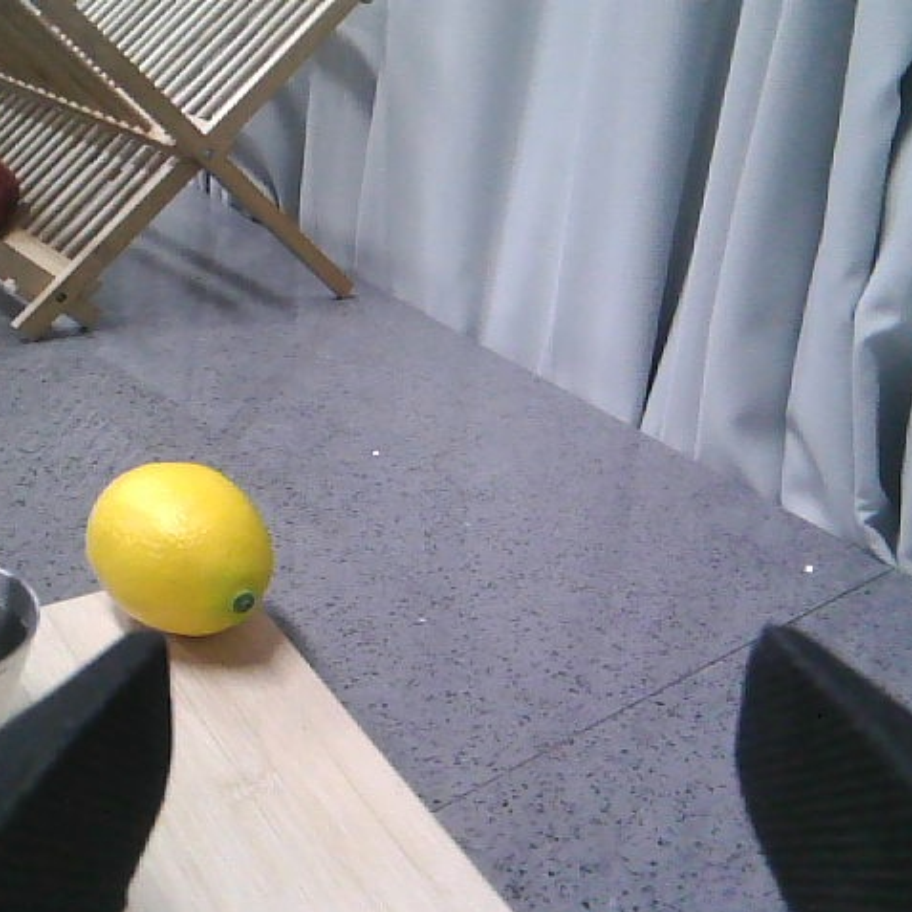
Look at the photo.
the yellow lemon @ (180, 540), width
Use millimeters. Approx. 71 mm.
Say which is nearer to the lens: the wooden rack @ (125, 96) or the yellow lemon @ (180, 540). The yellow lemon.
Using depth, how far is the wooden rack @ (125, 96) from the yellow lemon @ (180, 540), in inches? Approx. 18.1 in.
